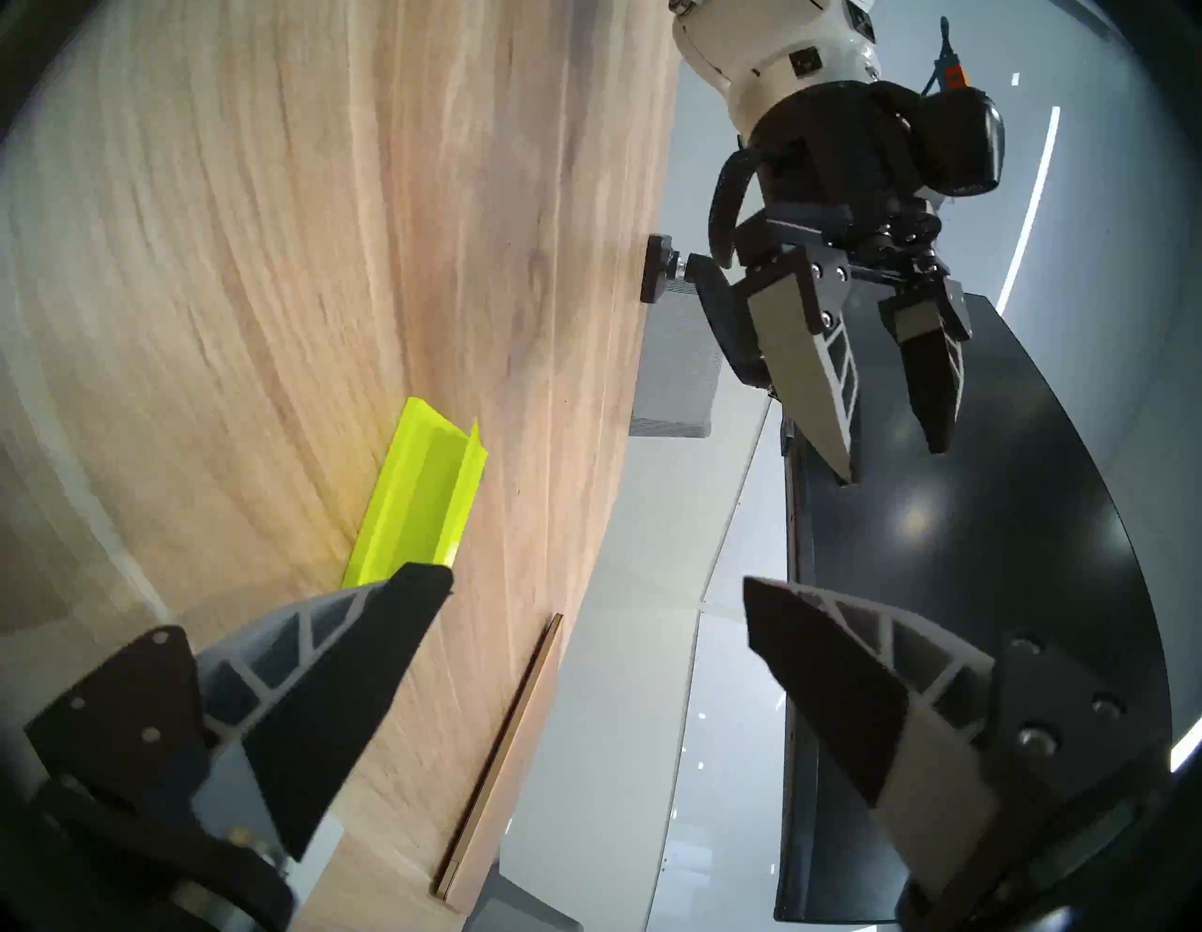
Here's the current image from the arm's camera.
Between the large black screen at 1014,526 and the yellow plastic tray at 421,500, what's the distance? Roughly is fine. 0.48 meters
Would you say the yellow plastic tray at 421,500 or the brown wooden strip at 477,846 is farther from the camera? the brown wooden strip
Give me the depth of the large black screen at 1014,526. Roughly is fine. 0.35 meters
